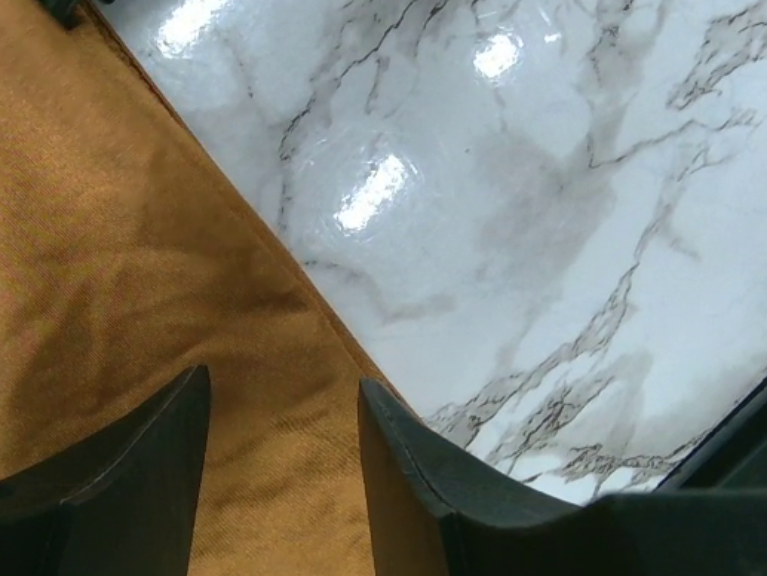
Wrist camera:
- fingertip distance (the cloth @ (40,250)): 75 mm
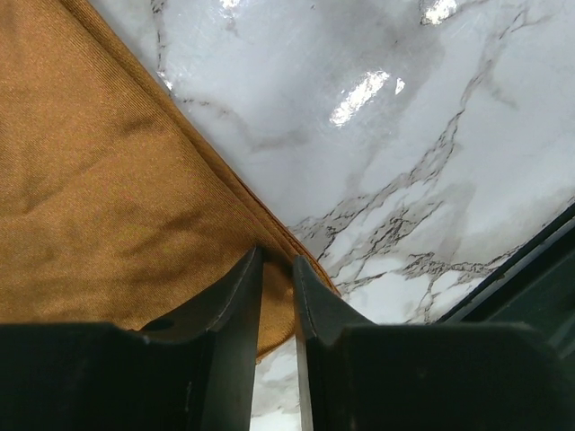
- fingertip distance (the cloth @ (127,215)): 64 mm
